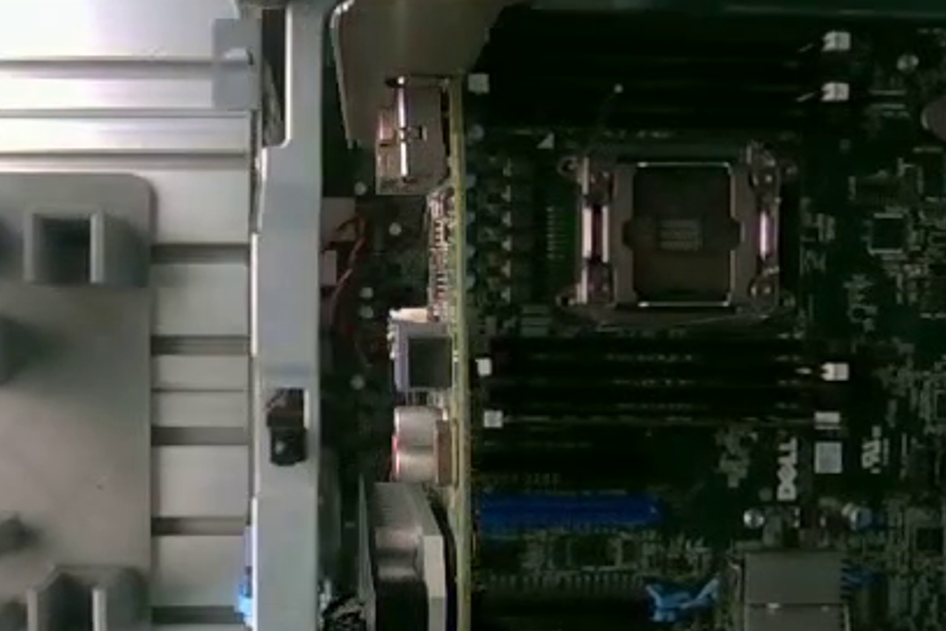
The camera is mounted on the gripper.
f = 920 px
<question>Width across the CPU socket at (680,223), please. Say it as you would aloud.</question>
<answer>Eighty-four millimetres</answer>
